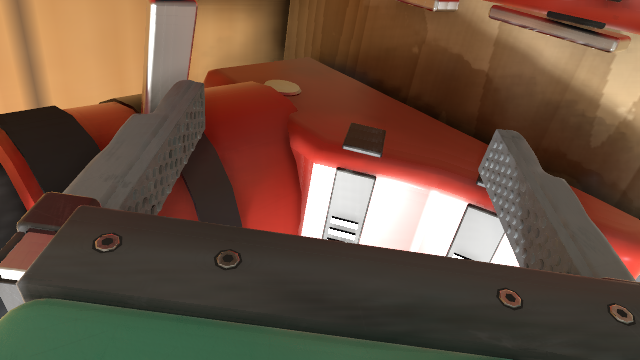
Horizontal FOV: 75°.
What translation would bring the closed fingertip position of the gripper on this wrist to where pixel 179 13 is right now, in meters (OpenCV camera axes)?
(-0.062, -0.040, -0.011)

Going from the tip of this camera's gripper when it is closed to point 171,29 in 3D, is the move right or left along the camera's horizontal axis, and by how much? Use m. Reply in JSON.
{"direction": "left", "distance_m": 0.066}

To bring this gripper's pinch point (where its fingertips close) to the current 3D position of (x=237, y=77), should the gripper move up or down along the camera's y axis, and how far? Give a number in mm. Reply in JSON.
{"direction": "up", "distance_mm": 44}

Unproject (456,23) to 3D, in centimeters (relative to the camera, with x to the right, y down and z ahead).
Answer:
(8.6, -9.8, 26.2)

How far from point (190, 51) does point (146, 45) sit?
0.017 meters

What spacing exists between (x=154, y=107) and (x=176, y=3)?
0.046 m

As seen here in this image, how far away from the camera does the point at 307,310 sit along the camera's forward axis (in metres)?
0.067

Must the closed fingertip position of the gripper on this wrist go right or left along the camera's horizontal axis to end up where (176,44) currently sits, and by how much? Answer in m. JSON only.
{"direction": "left", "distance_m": 0.066}

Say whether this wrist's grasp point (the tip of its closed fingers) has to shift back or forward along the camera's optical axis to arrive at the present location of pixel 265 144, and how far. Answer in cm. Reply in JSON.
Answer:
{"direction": "forward", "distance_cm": 4.2}

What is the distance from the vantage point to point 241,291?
6.8 cm

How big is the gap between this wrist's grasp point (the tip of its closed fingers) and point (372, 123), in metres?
0.073

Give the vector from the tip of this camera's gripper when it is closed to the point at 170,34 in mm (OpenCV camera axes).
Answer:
(-67, -34, -7)

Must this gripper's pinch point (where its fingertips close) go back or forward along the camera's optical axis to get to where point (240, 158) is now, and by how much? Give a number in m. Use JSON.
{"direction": "forward", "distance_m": 0.030}

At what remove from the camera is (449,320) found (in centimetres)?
6.9

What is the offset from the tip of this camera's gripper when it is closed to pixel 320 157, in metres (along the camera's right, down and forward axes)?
(-0.011, 0.009, 0.041)

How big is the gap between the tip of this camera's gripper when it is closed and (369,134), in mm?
57

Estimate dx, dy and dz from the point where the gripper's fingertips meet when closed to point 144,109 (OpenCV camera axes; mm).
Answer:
(-84, -9, 12)

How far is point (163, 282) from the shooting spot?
2.64 inches

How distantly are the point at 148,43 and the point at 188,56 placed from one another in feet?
0.055

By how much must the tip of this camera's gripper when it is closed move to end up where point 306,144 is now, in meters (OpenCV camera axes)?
(-0.018, 0.003, 0.046)
